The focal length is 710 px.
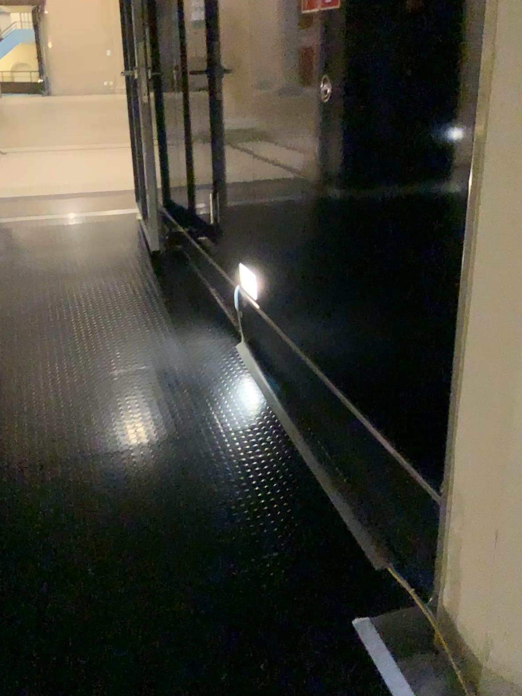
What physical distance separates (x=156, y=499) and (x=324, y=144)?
129 centimetres

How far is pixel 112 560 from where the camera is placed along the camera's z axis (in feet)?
6.89

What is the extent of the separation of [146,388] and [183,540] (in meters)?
0.96

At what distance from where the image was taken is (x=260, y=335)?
3.29 meters

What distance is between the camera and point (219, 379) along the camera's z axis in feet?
10.2

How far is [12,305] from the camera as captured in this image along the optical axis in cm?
392

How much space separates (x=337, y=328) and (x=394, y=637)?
941 millimetres

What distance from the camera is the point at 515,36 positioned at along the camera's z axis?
4.36 ft

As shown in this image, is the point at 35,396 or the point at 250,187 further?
the point at 250,187

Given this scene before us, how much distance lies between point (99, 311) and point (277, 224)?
1.45 meters

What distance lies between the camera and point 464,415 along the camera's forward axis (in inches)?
67.7

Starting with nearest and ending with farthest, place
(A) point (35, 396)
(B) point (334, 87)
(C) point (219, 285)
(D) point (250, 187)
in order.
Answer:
(B) point (334, 87) < (A) point (35, 396) < (C) point (219, 285) < (D) point (250, 187)

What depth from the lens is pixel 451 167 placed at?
1.60 meters

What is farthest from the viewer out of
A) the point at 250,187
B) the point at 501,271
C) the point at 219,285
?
the point at 250,187

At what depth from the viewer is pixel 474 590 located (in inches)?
70.2

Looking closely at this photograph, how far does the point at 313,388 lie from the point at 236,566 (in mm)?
819

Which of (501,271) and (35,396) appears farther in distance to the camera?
(35,396)

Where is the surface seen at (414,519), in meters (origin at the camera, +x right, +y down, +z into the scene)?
(0.43, 0.48, 2.01)

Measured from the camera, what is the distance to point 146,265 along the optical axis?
4544mm

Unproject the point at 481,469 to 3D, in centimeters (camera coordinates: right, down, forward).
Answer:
(52, 29, 169)

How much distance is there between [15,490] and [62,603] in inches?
22.5

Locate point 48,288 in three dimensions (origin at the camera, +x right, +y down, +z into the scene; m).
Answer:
(-1.24, -0.35, 4.17)
